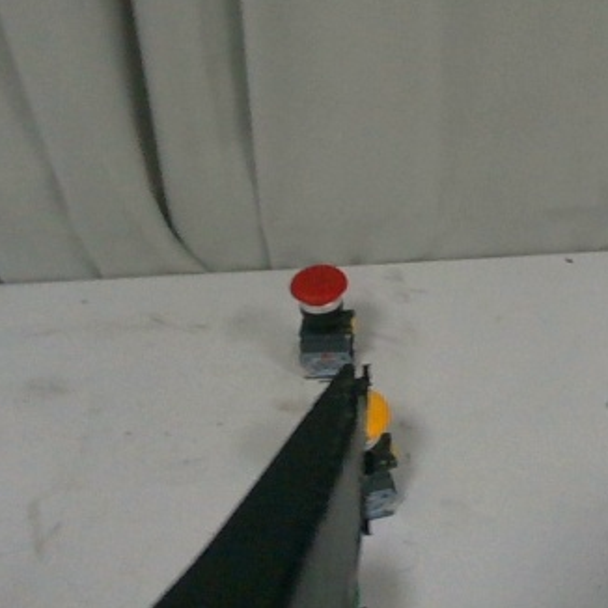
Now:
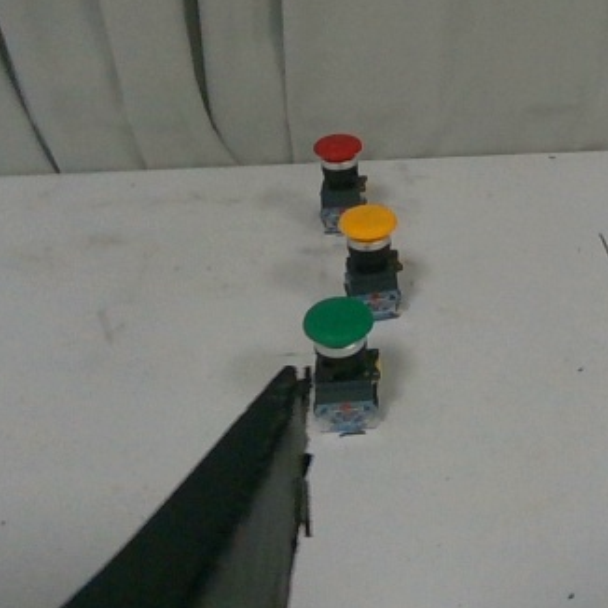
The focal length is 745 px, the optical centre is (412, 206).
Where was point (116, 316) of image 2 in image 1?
[51, 509]
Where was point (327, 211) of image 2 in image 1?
[308, 354]
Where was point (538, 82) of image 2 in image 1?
[554, 183]
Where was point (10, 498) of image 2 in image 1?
out of view
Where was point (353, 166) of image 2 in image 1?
[337, 308]
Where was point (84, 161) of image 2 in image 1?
[28, 271]
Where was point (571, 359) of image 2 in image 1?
[607, 582]
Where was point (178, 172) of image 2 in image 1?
[136, 283]
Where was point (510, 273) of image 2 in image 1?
[526, 440]
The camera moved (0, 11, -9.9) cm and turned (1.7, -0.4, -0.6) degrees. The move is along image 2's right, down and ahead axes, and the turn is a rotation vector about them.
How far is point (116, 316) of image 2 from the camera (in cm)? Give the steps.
Match in image 1: (51, 509)
Lens distortion: small
Without the rotation = (51, 509) rotated by (-1.7, 0.4, 0.6) degrees = (50, 530)
Shift in y = 530 - 316 = 214 px
Pixels from centre = 530 - 206 = 324 px
Depth = (focal length * move down - pixels from centre * move ahead) / shift = (745 * 11 - 324 * (-9.9)) / 214 = (8195 - (-3207.6)) / 214 = 11402.6 / 214 = 53.3 cm
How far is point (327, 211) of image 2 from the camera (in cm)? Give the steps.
Match in image 1: (308, 354)
Lens distortion: small
Without the rotation = (308, 354) rotated by (-1.7, 0.4, 0.6) degrees = (311, 376)
Shift in y = 376 - 211 = 165 px
Pixels from centre = 376 - 206 = 170 px
Depth = (focal length * move down - pixels from centre * move ahead) / shift = (745 * 11 - 170 * (-9.9)) / 165 = (8195 - (-1683)) / 165 = 9878 / 165 = 59.9 cm
